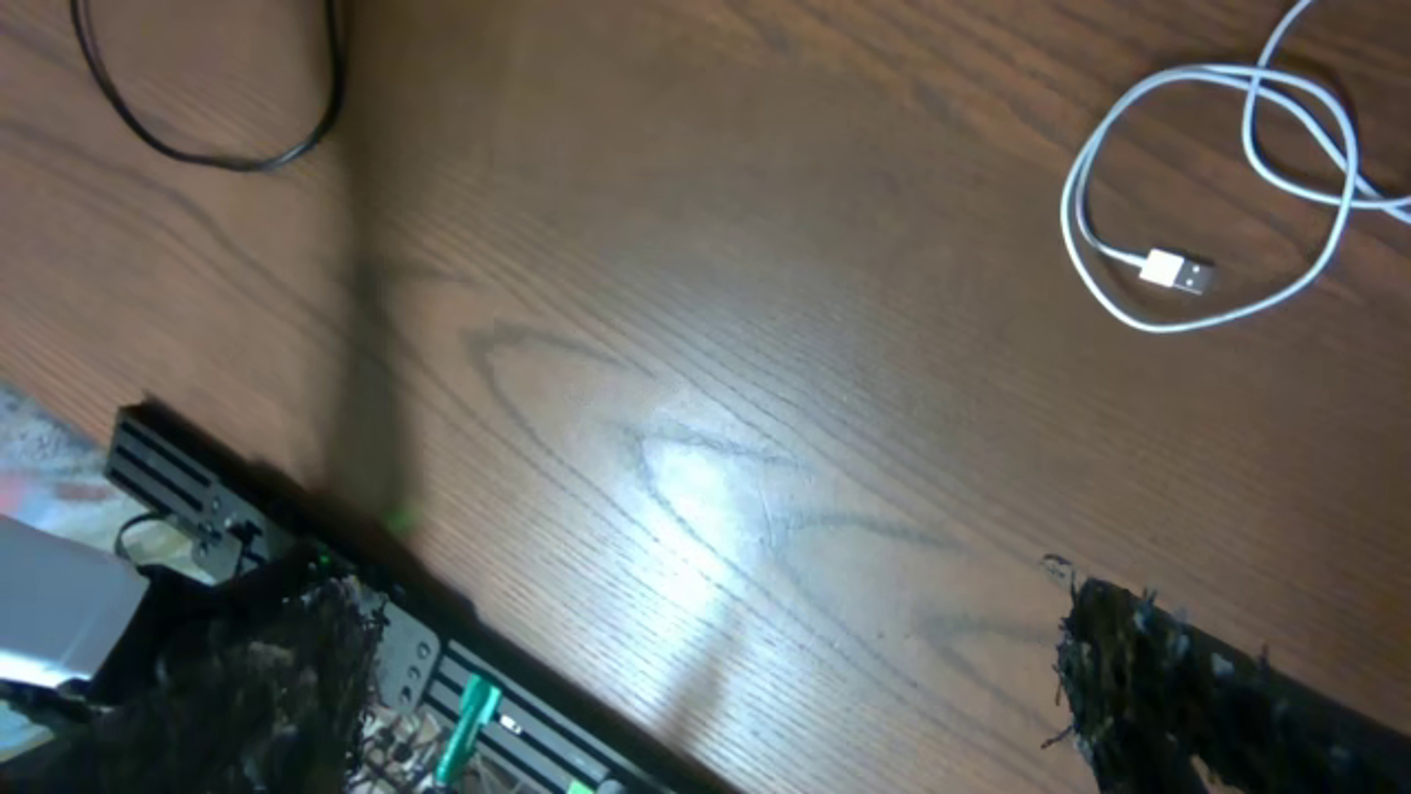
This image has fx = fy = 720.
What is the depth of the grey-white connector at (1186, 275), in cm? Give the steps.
Real size ≈ 2.9 cm
Edge pixels: (1145, 262), (1210, 283)
Size in the image = √((1210 - 1145)² + (283 - 262)²) = 68 px
Distance from the camera = focal length · real size / size in the image = 720 · 2.9 / 68 = 30.7 cm
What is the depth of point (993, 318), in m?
0.34
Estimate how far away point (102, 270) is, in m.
0.52
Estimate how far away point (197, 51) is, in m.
0.46
